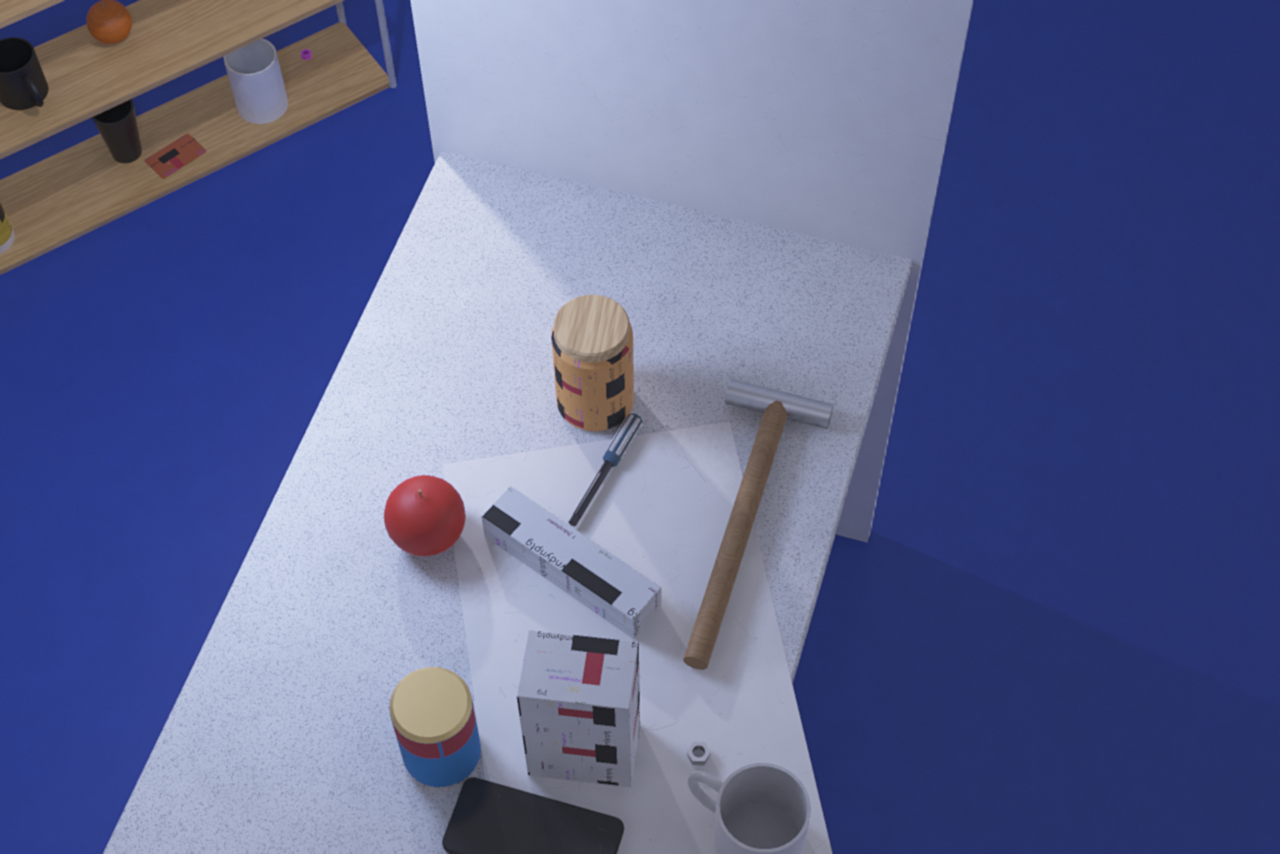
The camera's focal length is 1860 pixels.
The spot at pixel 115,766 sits 242 cm from the camera.
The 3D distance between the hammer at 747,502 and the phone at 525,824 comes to 39 cm.
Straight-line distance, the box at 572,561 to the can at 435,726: 24 cm.
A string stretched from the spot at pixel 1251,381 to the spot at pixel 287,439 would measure 141 cm.
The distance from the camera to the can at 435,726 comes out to 164 cm.
